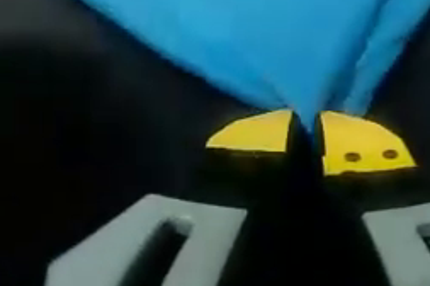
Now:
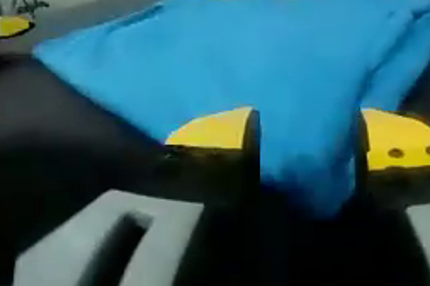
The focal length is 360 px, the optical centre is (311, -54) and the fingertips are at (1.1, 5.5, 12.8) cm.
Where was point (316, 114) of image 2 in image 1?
[330, 32]
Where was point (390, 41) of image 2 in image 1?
out of view
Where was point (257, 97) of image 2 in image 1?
[261, 12]
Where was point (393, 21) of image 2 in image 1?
out of view
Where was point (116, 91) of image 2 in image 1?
out of view
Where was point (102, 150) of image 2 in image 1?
[83, 54]
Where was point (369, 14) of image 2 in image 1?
out of view
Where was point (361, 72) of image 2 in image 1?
out of view
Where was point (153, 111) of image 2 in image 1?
[145, 14]
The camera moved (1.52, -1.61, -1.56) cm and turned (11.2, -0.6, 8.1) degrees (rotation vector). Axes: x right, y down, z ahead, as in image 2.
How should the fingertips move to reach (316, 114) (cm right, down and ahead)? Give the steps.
Same point in image 1: (330, 32)
Lens distortion: noticeable, but triangulation still works here
With the camera's turn undone = (330, 32) rotated by (-11.2, 0.6, -8.1) degrees = (353, 107)
Shift in x = 353 - 316 = 37 px
Pixels from centre = 353 - 311 = 42 px
Depth = (focal length × move right - pixels from centre × move ahead) / shift = (360 × 1.52 - 42 × (-1.56)) / 37 = (547.2 - (-65.52)) / 37 = 612.72 / 37 = 16.6 cm
Right of the camera ≈ 0.3 cm
Down from the camera ≈ 8.4 cm
From the fingertips = (right, down, depth) - fingertips = (0.3, 8.4, 16.6) - (1.1, 5.5, 12.8) = (-0.8, 2.9, 3.8) cm
Would closing now pinch that exact spot? no
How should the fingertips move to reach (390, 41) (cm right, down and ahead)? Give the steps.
Same point in image 1: out of view, so can't triangulate
Depth by eye ≈ 26.1 cm
Right of the camera ≈ 5.9 cm
Down from the camera ≈ 7.2 cm
From the fingertips = (right, down, depth) - fingertips = (5.9, 7.2, 26.1) - (1.1, 5.5, 12.8) = (4.8, 1.7, 13.3) cm
Would closing now pinch that exact spot? no
